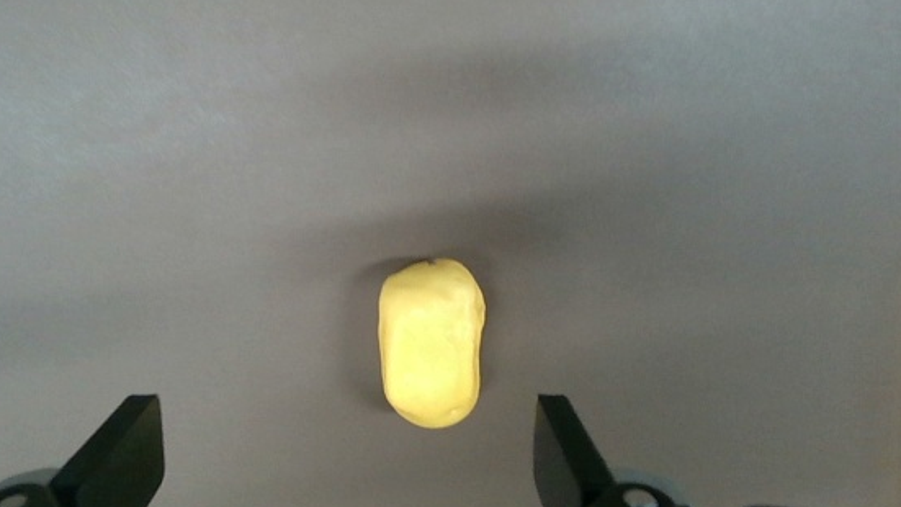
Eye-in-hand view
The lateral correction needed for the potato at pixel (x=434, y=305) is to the right.
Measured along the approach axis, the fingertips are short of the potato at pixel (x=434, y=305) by 0.140 m.
